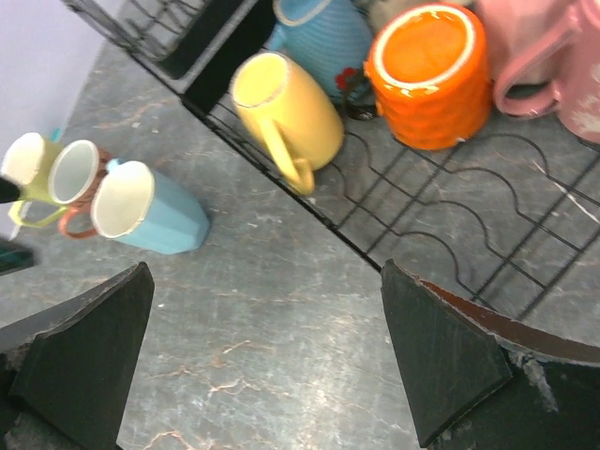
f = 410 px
[INFO] end effector tip to the rack seen at (488, 211) distance: 26.9cm
[INFO] gripper approach distance the pale blue cup seen at (148, 215): 17.1cm
[INFO] fingertip-to-pale blue cup seen at (148, 215) lateral offset: left 11.4cm
